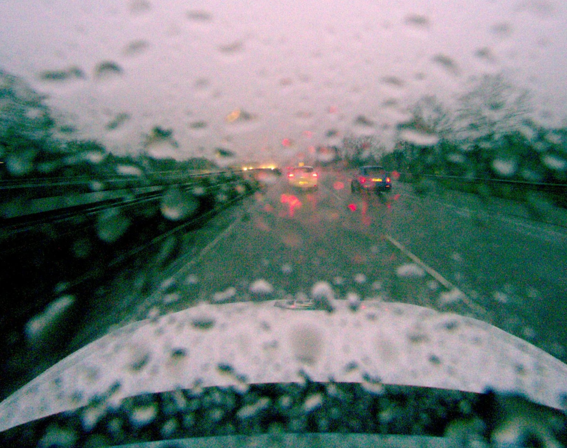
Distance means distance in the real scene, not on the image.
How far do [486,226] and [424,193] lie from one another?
803 centimetres

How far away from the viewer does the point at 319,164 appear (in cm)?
1946

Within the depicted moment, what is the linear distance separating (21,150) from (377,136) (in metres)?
25.1

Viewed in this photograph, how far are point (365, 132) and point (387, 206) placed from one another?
3576 millimetres

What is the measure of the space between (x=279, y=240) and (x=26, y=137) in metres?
28.3

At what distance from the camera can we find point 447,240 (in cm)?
723

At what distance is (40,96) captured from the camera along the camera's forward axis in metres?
26.3

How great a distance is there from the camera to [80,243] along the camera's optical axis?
707 cm

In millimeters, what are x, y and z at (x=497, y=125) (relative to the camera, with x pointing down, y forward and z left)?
(-6696, 23786, -14949)

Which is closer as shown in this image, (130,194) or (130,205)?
(130,205)

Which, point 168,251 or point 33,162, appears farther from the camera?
point 33,162

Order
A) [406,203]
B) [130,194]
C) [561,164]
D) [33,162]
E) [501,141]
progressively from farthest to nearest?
[561,164] > [33,162] > [501,141] > [406,203] > [130,194]

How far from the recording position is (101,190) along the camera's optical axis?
269 inches

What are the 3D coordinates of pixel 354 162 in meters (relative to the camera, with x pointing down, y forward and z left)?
(-2.88, 16.91, -3.39)

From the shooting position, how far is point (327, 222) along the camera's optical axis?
9.67 metres

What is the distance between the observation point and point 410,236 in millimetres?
7740

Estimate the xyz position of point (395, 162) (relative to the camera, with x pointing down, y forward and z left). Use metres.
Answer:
(-2.87, 16.61, -5.28)

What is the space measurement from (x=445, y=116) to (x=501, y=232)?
2776 cm

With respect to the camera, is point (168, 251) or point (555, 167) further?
point (555, 167)

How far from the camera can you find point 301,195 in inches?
773

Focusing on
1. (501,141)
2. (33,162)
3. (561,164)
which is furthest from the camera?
(561,164)

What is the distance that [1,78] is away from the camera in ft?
78.3

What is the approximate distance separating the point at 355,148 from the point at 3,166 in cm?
2488
